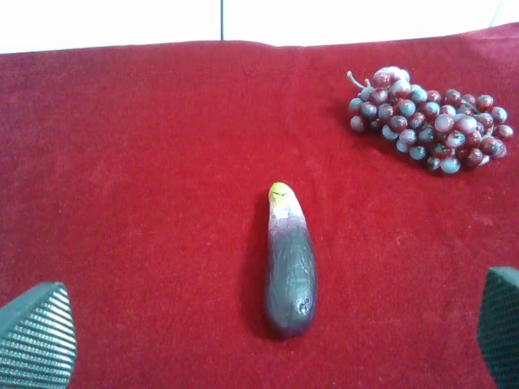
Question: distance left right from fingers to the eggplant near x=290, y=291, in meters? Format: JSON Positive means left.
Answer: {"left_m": -0.021}

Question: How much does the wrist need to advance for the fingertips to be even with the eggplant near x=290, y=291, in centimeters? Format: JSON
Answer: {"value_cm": 22.2}

